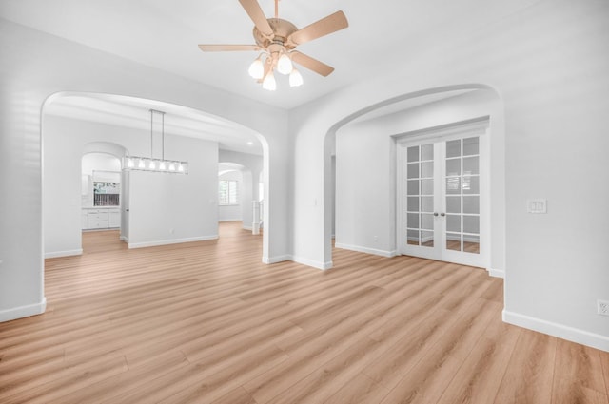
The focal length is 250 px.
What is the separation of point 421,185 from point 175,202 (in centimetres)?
641

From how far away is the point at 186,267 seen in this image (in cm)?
452

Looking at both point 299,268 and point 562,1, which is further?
point 299,268

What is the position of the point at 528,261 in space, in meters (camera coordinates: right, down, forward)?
(2.14, 0.57, 2.37)

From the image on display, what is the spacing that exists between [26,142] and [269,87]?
2.63 metres

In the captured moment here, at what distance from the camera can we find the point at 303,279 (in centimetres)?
379

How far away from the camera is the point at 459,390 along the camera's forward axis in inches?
62.7

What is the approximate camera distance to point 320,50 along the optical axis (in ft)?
10.0

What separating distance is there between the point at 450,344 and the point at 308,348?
3.94ft

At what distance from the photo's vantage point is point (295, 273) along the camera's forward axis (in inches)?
163

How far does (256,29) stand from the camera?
2.11m

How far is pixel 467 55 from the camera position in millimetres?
2689

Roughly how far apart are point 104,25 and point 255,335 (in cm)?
349

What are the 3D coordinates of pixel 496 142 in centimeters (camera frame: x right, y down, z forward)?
(300, -94, 388)

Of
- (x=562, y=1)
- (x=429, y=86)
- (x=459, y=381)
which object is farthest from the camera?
(x=429, y=86)

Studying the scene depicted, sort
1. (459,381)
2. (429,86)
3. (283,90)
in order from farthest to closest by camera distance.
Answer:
(283,90) > (429,86) > (459,381)

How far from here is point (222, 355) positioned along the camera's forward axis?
1.95 m

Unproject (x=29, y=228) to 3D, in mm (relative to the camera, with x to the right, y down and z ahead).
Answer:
(-2929, 283, 2643)

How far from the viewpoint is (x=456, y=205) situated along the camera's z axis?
4.72 m

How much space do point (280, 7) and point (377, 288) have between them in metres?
3.43

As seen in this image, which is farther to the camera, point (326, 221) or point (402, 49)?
point (326, 221)

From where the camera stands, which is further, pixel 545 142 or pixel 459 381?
pixel 545 142

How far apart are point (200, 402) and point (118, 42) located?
3.67m
